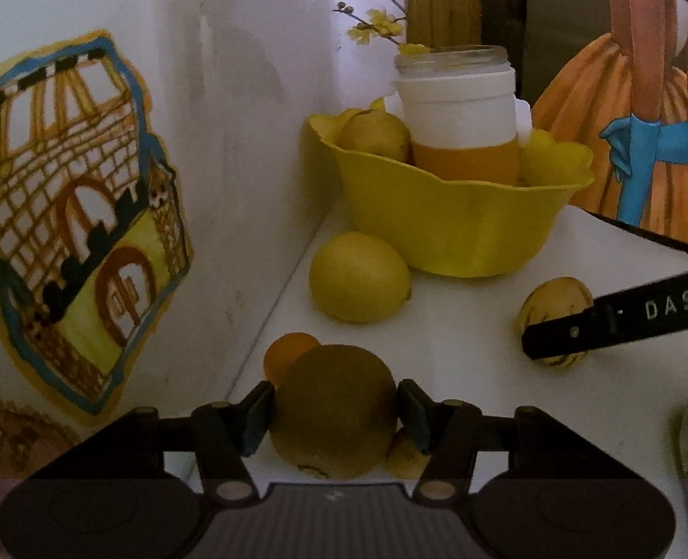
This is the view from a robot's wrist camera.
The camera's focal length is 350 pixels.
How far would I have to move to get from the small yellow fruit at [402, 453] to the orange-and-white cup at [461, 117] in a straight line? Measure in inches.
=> 7.3
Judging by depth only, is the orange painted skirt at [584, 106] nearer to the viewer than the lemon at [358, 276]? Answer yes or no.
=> No.
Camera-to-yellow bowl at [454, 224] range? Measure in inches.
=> 7.6
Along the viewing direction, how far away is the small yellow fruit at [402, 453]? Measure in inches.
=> 5.2
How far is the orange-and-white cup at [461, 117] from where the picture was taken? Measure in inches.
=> 7.3
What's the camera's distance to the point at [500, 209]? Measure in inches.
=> 6.8
